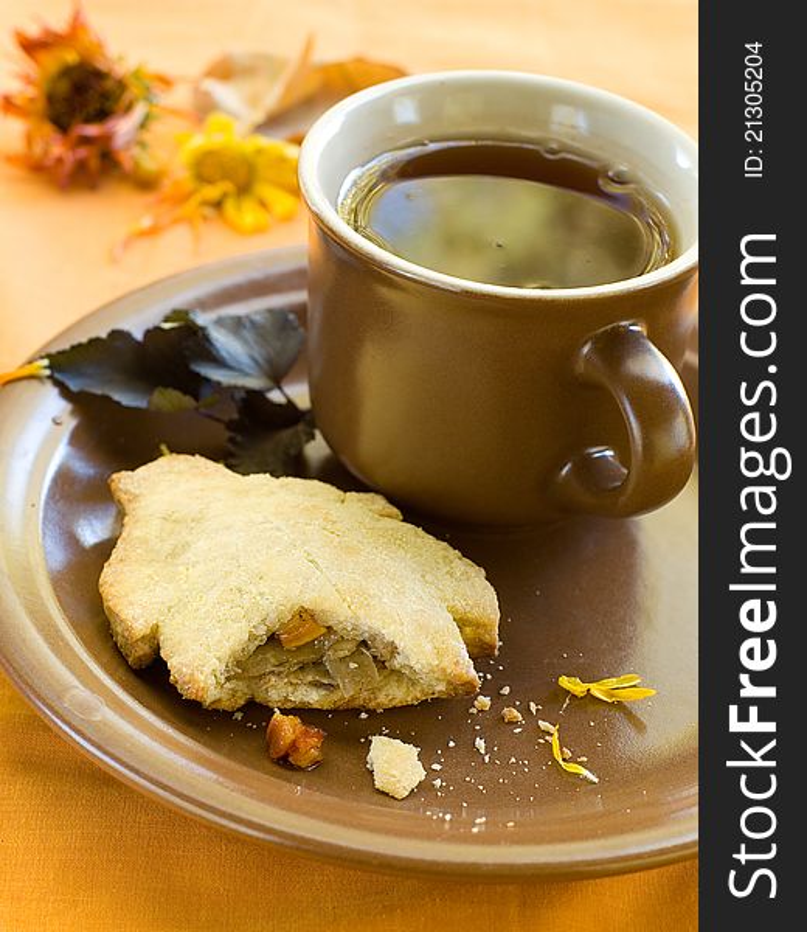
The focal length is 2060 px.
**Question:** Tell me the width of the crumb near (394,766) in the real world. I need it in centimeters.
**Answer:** approx. 1.1cm

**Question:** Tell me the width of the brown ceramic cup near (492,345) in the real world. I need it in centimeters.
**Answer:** approx. 8.5cm

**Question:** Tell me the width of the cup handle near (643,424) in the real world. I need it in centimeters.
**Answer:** approx. 2.6cm

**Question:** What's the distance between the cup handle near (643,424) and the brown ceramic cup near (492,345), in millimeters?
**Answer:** approx. 34mm

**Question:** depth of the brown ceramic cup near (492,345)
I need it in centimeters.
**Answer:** approx. 41.9cm

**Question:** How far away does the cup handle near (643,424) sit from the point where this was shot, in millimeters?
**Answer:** approx. 414mm

